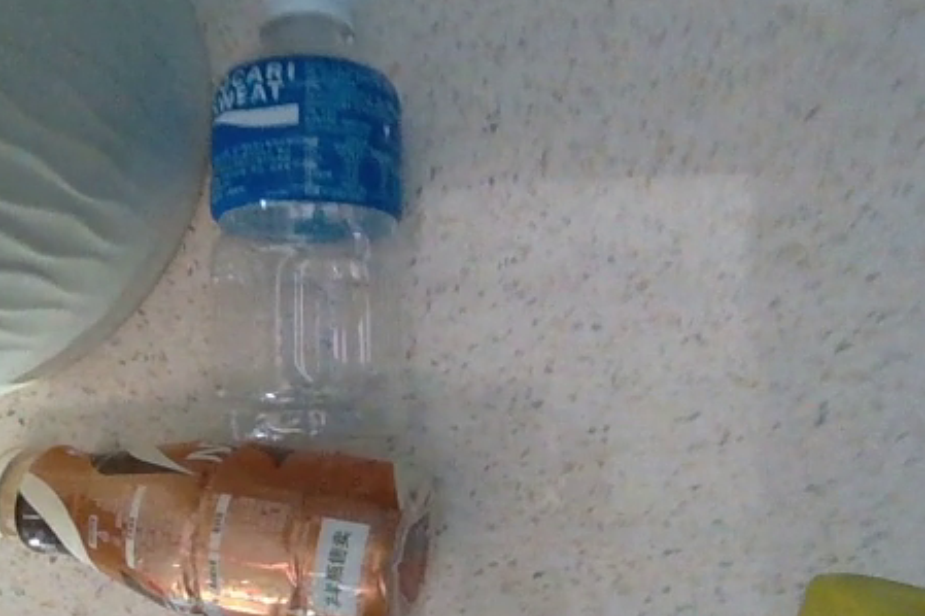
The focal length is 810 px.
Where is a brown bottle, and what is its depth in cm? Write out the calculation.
Position in the image: (301, 544)
Endpoints: (176, 610), (209, 446)
Span in pixels = √((209 - 176)² + (610 - 446)²) = 167 px
True span ≈ 5.1 cm
Depth = focal length × true span / span in pixels = 810 × 5.1 / 167 = 24.7 cm
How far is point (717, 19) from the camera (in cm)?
28.9
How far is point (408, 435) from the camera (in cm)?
29.0
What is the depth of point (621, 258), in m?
0.29
